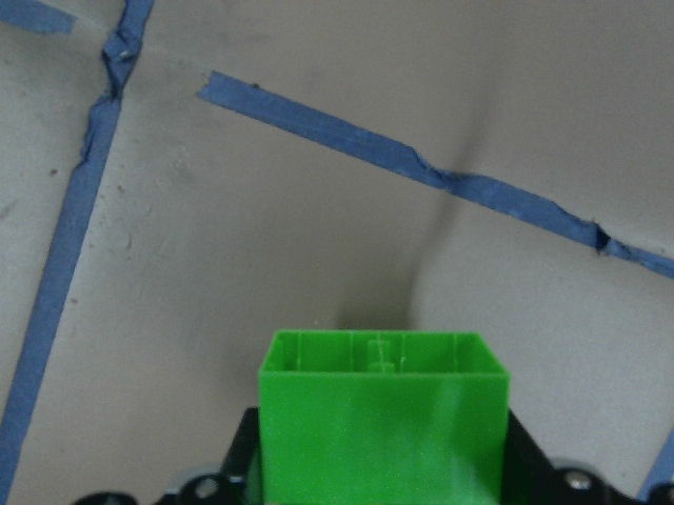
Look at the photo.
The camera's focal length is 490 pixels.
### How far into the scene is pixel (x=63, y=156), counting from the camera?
167mm

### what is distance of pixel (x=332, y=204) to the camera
171mm

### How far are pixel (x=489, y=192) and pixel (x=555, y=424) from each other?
94mm

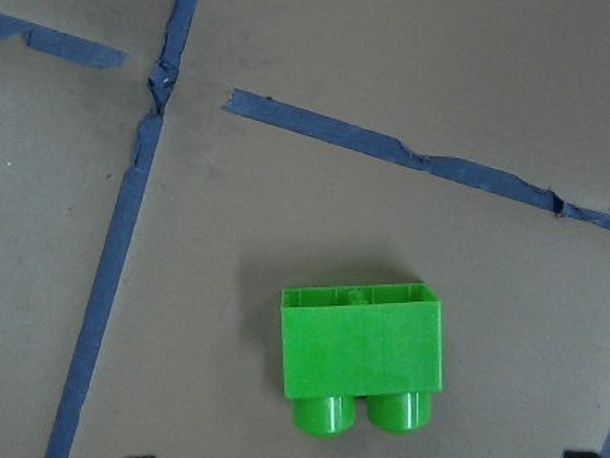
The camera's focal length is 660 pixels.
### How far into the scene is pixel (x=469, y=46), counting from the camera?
273mm

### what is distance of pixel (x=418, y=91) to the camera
275mm

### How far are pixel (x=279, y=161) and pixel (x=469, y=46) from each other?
93mm

